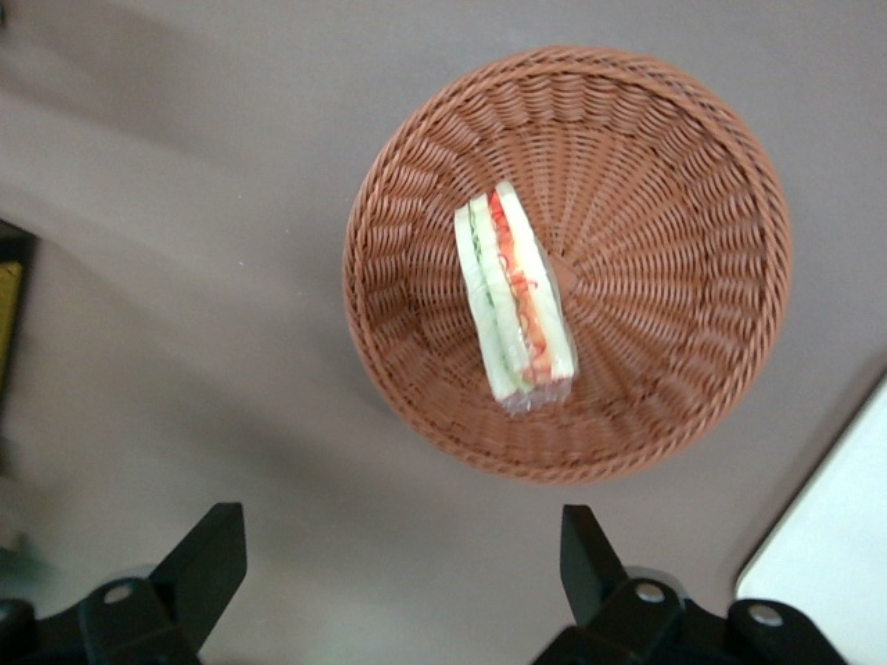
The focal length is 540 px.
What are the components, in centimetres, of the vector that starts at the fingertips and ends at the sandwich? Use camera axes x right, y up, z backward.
[5.4, 7.7, -15.9]
